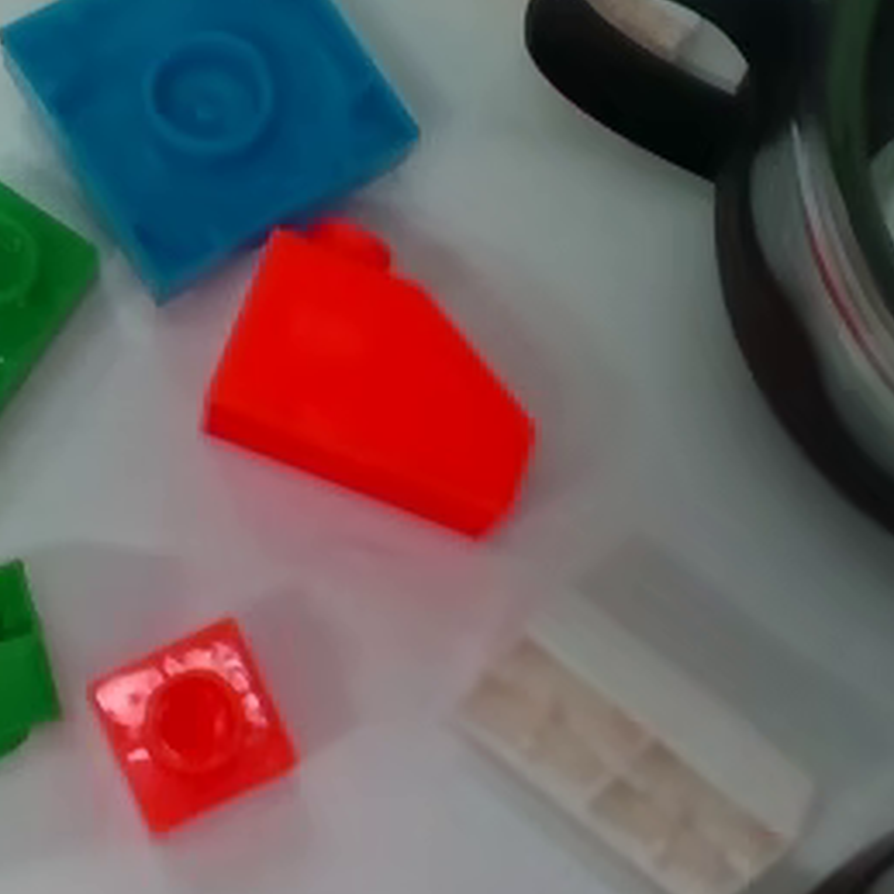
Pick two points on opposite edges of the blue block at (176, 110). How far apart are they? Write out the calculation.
Physical span ≈ 3.3 cm
Endpoints: (75, 174), (336, 12)
Apparent span = √((336 − 75)² + (174 − 12)²) = 307 px
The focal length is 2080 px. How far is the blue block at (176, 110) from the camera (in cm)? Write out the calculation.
Distance = focal length × physical span / apparent span = 2080 × 3.3 / 307 = 22.4 cm
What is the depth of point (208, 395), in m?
0.20
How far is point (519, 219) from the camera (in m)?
0.22
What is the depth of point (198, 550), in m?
0.21
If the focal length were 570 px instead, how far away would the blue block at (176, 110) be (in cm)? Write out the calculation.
Distance = focal length × physical span / apparent span = 570 × 3.3 / 307 = 6.1 cm
